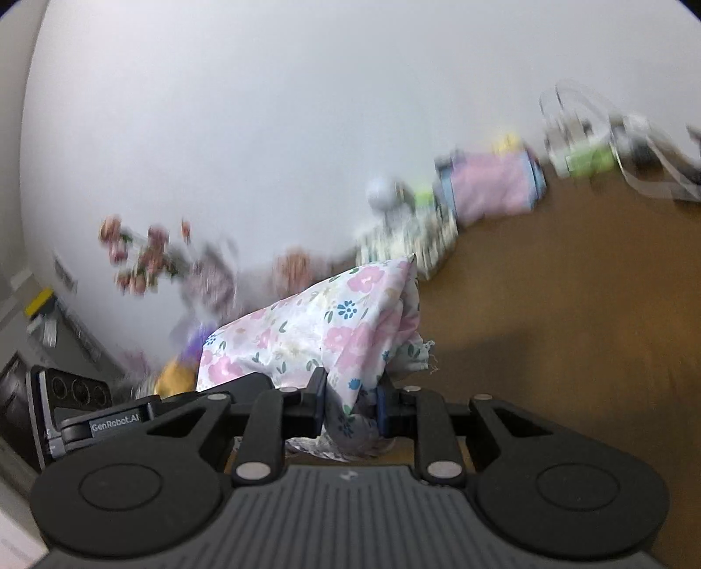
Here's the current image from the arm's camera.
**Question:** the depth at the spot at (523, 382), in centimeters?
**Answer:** around 25 centimeters

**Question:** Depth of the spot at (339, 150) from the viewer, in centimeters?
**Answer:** around 69 centimeters

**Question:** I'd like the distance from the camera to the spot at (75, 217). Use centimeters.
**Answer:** around 127 centimeters

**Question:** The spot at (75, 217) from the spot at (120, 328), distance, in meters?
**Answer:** around 0.88 meters

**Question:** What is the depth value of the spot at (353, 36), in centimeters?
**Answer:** around 50 centimeters

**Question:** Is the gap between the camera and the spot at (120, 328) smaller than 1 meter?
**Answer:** nope

